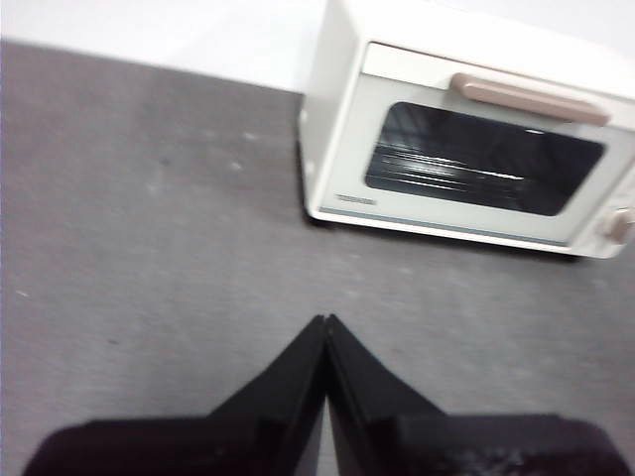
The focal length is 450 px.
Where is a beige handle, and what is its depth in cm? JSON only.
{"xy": [474, 88], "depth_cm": 34.5}
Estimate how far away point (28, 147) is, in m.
0.457
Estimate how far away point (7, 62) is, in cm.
57.4
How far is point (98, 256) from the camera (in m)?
0.373
